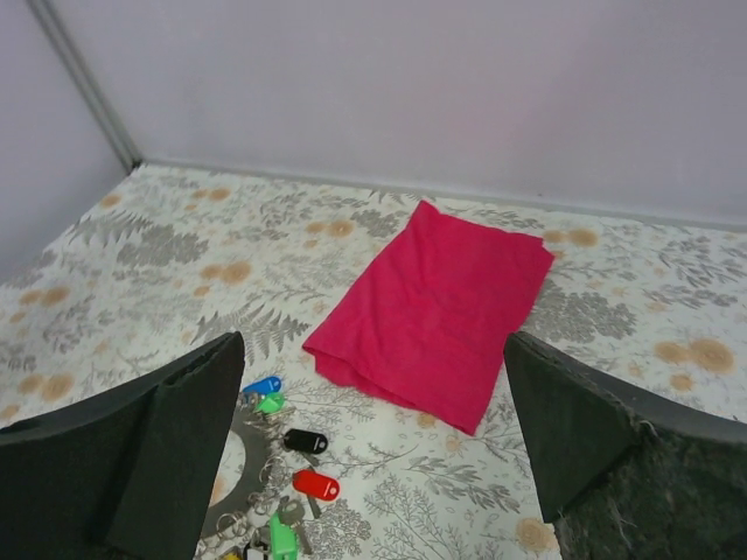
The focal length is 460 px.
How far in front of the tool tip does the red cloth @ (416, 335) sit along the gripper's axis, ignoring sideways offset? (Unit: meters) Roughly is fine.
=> 0.22
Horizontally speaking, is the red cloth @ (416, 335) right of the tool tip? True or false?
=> True
